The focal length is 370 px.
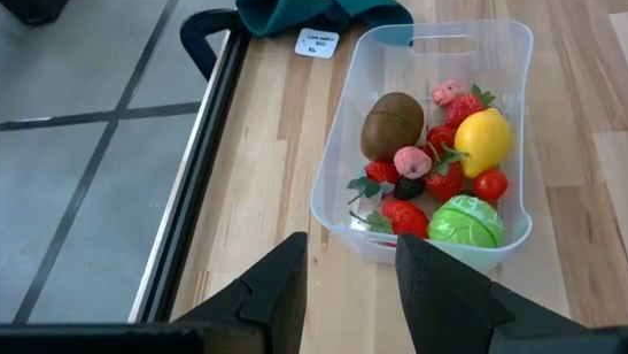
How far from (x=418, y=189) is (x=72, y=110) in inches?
95.05

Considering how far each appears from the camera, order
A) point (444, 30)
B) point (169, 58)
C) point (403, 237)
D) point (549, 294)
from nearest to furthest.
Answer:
point (403, 237), point (549, 294), point (444, 30), point (169, 58)

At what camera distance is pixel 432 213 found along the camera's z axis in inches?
11.90

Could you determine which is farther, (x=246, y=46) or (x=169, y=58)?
(x=169, y=58)

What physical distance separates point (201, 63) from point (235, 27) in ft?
0.269

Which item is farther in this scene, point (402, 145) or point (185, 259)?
point (185, 259)

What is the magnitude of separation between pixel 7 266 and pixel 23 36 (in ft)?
6.706

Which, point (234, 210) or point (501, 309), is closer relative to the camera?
point (501, 309)

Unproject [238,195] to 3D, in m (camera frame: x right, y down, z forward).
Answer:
(-0.076, 0.019, 0.378)

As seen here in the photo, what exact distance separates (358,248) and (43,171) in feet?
7.251

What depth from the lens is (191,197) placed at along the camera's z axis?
37.8 cm

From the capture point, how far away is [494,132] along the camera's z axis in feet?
0.918

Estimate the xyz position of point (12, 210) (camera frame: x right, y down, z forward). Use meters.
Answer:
(-1.502, 0.170, 1.873)

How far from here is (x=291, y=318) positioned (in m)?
0.072

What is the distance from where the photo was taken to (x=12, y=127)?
7.485 feet

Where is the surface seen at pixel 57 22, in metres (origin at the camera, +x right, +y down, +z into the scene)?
(-1.897, -1.143, 2.822)

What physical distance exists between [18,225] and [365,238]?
211.8 centimetres

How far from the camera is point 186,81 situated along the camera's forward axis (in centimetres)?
199.4

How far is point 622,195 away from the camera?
0.271 m

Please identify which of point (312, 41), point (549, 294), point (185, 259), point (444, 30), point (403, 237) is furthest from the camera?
point (312, 41)

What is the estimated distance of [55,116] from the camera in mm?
2203

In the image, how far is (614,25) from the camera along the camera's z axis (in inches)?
13.87

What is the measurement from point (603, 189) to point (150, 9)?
2.820 m
